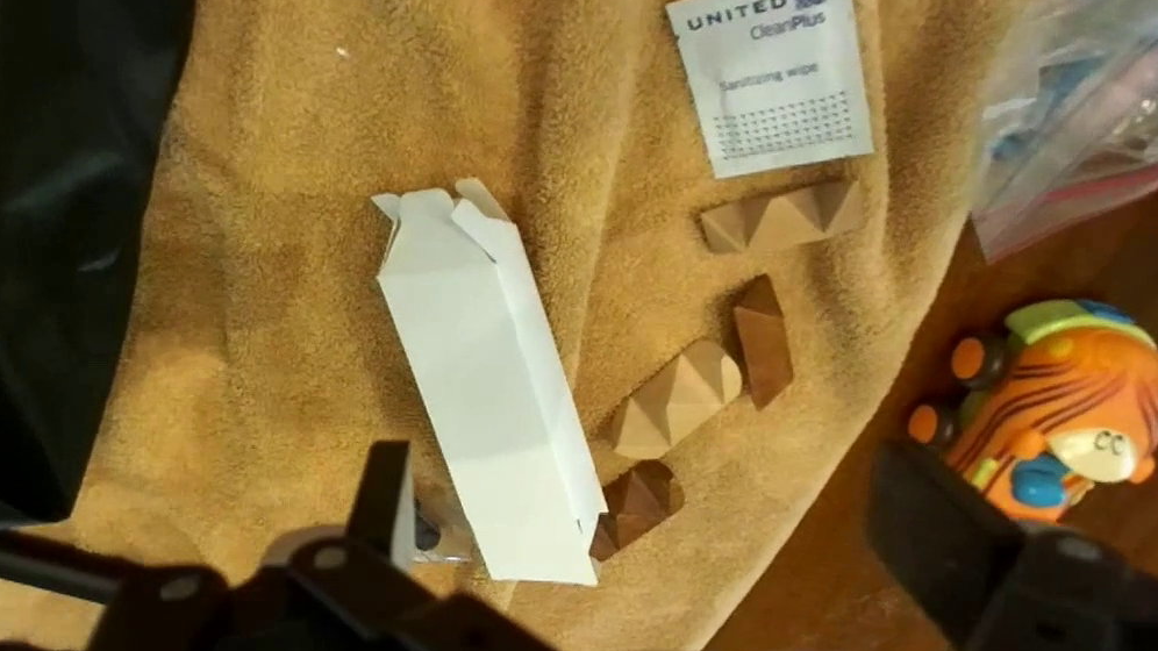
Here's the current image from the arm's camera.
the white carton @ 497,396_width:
6.0 centimeters.
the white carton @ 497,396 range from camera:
34.7 centimeters.
